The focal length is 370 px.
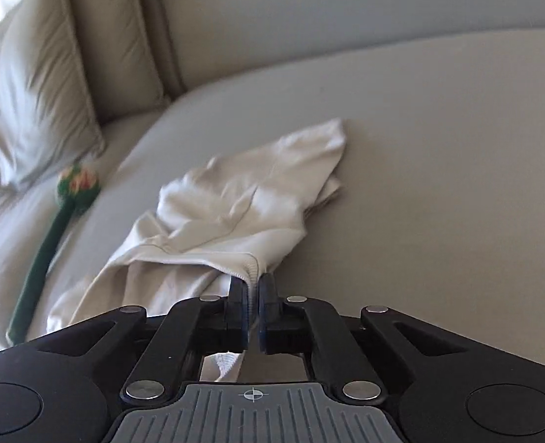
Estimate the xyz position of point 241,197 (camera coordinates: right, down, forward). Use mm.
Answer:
(-25, -19, 297)

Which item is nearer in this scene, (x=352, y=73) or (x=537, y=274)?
(x=537, y=274)

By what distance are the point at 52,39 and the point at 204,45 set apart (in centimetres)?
32.3

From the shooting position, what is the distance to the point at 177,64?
698mm

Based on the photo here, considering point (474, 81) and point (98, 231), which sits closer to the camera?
point (474, 81)

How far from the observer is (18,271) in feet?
1.617

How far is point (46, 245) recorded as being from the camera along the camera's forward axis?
448 mm

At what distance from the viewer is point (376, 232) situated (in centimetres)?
26.3

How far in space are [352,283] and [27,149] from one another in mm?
771

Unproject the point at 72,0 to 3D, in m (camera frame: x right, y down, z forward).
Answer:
(-0.427, -0.470, 0.592)

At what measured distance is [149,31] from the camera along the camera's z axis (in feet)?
2.184

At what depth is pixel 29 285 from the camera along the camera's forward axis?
389mm

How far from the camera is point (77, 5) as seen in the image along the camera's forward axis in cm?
59.4

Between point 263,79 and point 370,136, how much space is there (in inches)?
10.23

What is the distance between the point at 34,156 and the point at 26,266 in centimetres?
30.5

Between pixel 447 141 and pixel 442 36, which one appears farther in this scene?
pixel 442 36

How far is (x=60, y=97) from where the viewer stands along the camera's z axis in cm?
60.8

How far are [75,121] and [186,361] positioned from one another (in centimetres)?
70.1

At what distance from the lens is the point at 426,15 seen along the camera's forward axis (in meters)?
0.436

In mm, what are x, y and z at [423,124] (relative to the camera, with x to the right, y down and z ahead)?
(147, -91, 324)

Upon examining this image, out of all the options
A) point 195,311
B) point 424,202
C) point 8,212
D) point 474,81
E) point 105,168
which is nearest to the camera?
point 195,311

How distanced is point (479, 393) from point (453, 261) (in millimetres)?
184

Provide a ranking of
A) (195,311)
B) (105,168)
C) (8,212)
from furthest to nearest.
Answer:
1. (8,212)
2. (105,168)
3. (195,311)
